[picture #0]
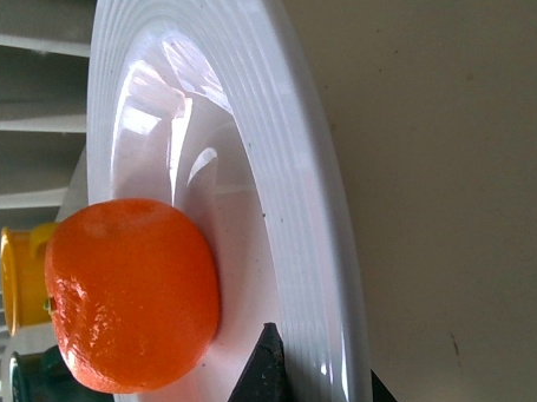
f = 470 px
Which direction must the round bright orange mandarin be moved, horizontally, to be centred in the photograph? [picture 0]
right
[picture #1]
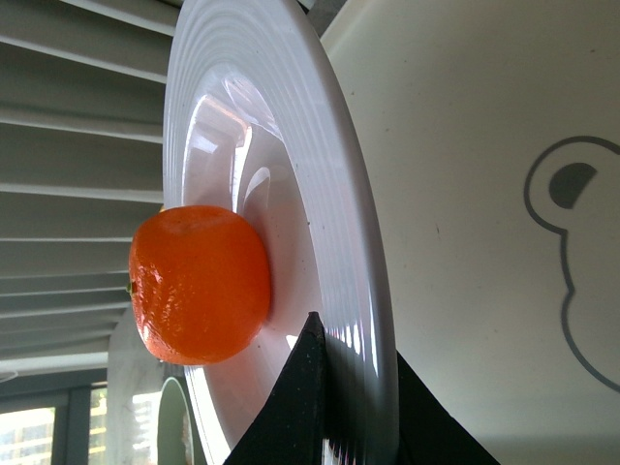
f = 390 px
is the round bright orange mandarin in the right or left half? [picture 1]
left
